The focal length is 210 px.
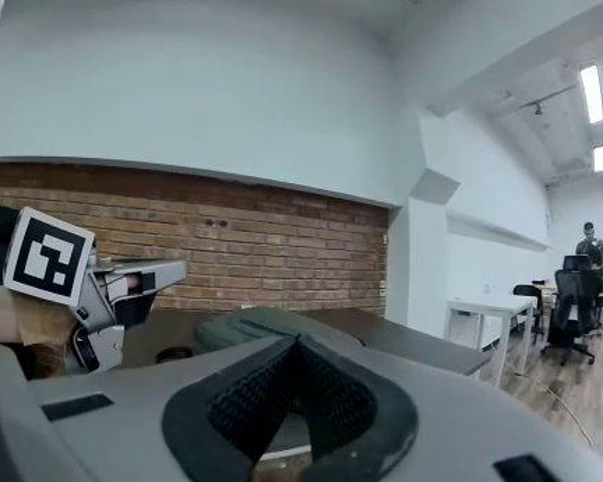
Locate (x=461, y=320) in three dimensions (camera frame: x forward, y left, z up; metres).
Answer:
(1.586, -1.427, -0.725)

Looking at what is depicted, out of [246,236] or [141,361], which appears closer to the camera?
[141,361]

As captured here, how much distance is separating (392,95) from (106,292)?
1.922 meters

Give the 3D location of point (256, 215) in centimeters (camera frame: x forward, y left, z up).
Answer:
(109.6, 23.9, 13.2)

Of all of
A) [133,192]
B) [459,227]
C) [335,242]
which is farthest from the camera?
[459,227]

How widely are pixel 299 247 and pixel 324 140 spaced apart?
624mm

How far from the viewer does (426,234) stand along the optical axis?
1.301 m

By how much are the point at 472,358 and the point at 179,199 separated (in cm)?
137.5

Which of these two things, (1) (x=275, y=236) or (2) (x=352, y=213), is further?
(2) (x=352, y=213)

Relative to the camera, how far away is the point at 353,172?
118.1cm

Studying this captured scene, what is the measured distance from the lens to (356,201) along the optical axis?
132.8 centimetres

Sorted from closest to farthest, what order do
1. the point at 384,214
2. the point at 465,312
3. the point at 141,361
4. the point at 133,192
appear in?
the point at 141,361, the point at 133,192, the point at 384,214, the point at 465,312

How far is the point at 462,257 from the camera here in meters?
1.800

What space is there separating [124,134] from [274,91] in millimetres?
803

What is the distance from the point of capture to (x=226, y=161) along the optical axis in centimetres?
92.1

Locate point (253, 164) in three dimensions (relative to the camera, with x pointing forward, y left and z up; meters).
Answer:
(0.966, 0.232, 0.368)

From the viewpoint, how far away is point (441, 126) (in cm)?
123.9

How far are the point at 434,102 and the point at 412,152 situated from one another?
433 millimetres

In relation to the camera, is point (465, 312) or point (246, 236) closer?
point (246, 236)

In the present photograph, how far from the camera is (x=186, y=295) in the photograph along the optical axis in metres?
0.949

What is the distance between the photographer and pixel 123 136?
0.743m

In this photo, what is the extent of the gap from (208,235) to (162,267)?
2.810 ft

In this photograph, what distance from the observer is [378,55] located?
1.375 meters
